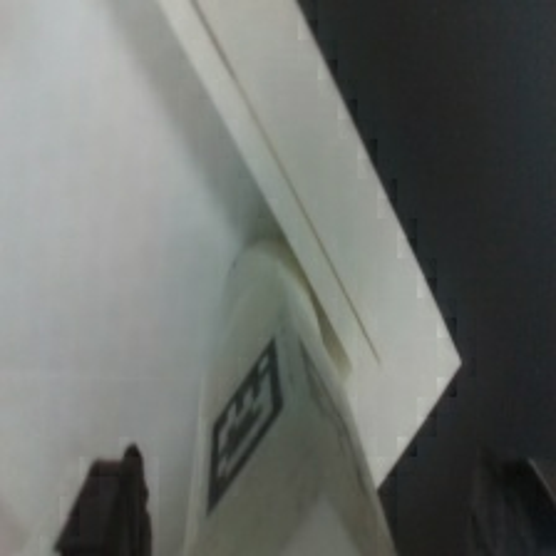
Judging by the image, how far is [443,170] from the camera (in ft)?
0.484

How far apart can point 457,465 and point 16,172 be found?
18.2 cm

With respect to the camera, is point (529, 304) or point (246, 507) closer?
point (246, 507)

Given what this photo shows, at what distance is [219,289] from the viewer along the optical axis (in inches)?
5.62

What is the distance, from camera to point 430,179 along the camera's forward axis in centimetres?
14.8

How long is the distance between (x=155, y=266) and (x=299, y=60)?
67 mm

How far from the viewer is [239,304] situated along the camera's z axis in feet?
0.398

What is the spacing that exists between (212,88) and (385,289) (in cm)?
6.2

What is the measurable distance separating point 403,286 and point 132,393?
99 millimetres

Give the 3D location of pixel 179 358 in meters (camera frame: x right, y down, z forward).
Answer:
(-0.038, 0.018, 0.146)

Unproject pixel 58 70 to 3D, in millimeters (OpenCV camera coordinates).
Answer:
(-72, -37, 127)

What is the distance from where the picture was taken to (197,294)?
143 mm

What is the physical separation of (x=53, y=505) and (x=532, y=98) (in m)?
0.201

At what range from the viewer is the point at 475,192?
0.151 m

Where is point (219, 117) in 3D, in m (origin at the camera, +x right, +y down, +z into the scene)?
(-0.021, -0.030, 0.134)

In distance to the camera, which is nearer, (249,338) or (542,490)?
(542,490)

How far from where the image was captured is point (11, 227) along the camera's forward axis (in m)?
0.133

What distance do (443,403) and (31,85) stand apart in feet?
0.547

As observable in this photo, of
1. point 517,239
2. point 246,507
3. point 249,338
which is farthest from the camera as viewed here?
point 517,239

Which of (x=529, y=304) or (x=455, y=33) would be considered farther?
(x=529, y=304)

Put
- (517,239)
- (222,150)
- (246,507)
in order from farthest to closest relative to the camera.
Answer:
(517,239), (222,150), (246,507)

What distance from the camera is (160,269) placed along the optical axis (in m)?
0.140

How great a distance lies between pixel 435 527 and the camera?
0.578ft
